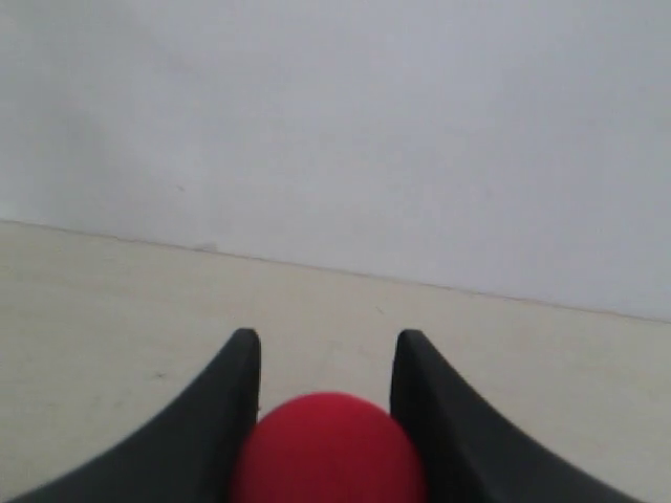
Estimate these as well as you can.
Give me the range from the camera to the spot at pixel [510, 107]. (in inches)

12.6 in.

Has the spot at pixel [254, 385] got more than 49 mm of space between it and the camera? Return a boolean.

True

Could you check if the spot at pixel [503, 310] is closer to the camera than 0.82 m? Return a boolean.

True

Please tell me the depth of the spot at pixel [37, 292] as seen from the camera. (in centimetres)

40.5 cm.

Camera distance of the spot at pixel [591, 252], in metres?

0.371 m.

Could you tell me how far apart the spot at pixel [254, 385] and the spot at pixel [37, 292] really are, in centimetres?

36.7 cm.

